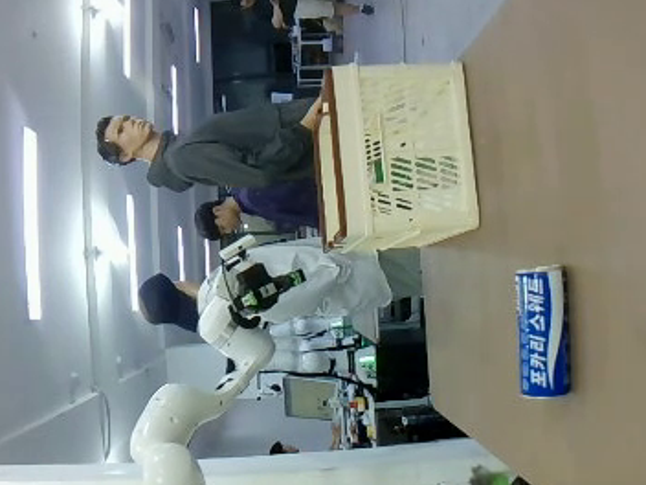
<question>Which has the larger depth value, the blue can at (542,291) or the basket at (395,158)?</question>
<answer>The basket</answer>
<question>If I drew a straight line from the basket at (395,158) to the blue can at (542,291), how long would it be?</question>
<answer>0.35 metres</answer>
